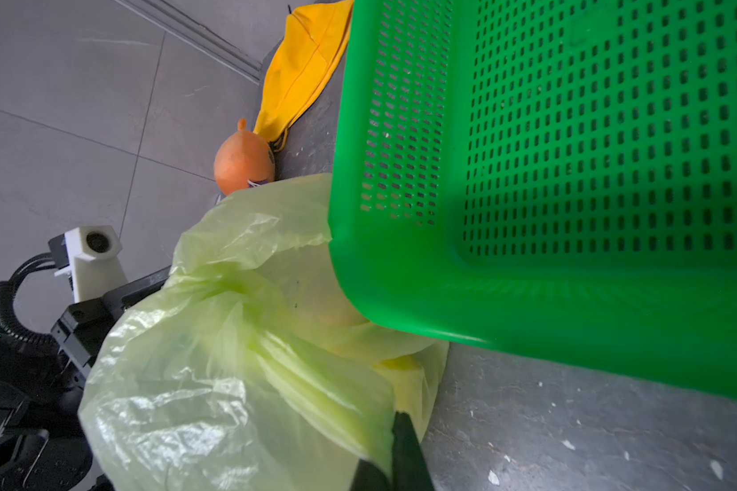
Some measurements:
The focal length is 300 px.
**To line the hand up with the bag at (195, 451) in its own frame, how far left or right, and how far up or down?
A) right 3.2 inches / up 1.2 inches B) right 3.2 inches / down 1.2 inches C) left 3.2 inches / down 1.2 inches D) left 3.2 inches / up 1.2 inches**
C) left 3.2 inches / down 1.2 inches

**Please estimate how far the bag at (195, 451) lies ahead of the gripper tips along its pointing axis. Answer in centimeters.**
1.0 centimeters.

